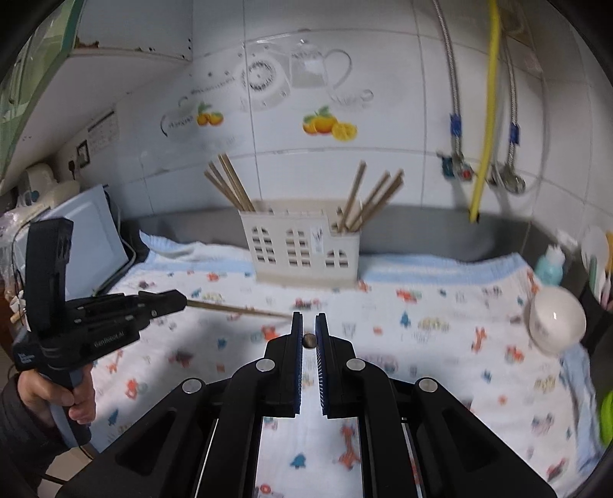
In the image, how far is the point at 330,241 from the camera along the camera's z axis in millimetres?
358

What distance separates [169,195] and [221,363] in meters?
0.437

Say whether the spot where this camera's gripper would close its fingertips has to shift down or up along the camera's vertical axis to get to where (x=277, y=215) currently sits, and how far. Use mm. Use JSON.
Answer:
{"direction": "up", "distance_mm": 104}

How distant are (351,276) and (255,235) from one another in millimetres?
176

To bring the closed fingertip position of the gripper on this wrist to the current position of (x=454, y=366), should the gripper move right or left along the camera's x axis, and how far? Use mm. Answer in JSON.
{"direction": "right", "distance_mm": 197}

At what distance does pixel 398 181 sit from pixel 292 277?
0.241 meters

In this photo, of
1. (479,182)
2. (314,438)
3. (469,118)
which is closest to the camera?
(314,438)

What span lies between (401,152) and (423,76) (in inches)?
6.55

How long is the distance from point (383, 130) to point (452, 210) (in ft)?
0.691

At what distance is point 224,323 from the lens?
0.353 metres

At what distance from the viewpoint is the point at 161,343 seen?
316 millimetres

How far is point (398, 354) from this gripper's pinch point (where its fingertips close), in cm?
21.5

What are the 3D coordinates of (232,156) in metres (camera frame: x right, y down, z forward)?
(-0.151, -0.214, 0.438)

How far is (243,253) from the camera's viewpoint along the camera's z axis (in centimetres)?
50.0

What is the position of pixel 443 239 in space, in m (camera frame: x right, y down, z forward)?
(0.288, -0.044, 0.433)

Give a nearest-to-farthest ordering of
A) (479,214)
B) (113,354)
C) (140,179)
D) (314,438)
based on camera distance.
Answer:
(314,438)
(113,354)
(479,214)
(140,179)

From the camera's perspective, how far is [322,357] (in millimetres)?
88

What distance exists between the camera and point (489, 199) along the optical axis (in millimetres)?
384

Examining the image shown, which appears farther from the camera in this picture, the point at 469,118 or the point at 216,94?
the point at 216,94

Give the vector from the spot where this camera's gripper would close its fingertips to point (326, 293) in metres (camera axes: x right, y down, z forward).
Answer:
(0.035, 0.019, 0.273)

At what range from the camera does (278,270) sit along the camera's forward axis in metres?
0.416

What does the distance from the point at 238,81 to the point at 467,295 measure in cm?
59.0

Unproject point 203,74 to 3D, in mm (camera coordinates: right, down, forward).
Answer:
(-211, -383, 339)

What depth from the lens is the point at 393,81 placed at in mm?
311

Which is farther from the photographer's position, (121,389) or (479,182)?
(479,182)

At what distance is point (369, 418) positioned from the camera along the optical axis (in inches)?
2.13
